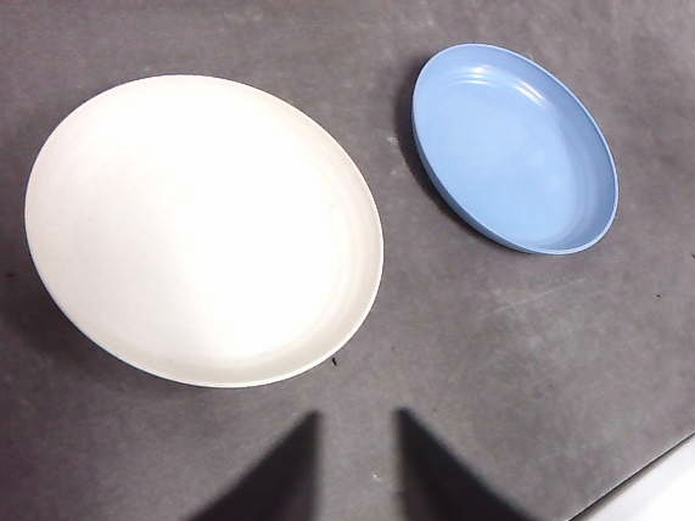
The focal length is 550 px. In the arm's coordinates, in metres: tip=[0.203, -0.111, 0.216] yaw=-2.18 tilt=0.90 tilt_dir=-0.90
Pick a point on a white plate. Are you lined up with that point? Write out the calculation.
White plate: pixel (205, 230)
Going straight down, the gripper lands at: (230, 520)
Error right in the image ≈ -0.035 m
Error up in the image ≈ 0.162 m
Image right, in the arm's axes = (cos(yaw), sin(yaw)) = (cos(-2.18), sin(-2.18)) = (-0.572, -0.820)
Image up, in the arm's axes = (-sin(yaw), cos(yaw)) = (0.820, -0.572)
Move = error right * image right + error up * image up = -0.035 * (-0.572, -0.820) + 0.162 * (0.820, -0.572) = (0.153, -0.064) m
Target = tip + move = (0.203, -0.111) + (0.153, -0.064) = (0.356, -0.175) m
Distance to move = sqrt(0.153^2 + (-0.064)^2) = 0.166 m
Lined up (within 0.02 m)? 0.166 >= 0.02, so no
